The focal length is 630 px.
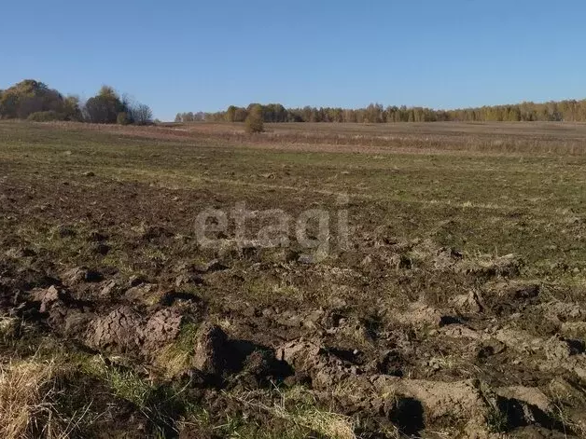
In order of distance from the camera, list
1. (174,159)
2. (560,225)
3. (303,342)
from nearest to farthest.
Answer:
(303,342) < (560,225) < (174,159)

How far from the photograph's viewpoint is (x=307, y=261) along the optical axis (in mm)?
8879

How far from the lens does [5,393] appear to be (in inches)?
160

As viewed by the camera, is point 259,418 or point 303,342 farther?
point 303,342

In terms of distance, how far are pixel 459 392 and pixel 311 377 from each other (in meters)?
1.12

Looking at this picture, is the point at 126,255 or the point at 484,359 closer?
the point at 484,359

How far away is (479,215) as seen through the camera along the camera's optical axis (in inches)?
533

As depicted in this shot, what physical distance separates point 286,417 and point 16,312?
11.1 feet

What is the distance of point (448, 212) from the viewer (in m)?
13.9

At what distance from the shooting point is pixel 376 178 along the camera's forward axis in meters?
22.4

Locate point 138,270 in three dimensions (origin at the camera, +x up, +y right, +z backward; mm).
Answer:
(-680, -2047, -8250)

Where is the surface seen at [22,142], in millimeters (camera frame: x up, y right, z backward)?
(5688, -19842, -45465)

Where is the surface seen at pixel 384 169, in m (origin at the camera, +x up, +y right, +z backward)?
(2.12, 3.86, -26.53)

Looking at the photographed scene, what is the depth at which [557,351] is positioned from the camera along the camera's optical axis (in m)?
5.42

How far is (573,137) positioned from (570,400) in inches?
2748

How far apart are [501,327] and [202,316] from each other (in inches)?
116

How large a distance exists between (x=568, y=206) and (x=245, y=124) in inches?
2321

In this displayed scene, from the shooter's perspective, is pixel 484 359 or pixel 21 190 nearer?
pixel 484 359

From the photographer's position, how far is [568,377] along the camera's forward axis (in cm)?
498

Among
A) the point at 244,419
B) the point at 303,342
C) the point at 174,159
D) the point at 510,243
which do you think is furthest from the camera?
the point at 174,159

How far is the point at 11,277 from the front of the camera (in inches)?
300

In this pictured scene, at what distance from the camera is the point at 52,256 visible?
8930mm

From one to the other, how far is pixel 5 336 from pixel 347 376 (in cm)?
313
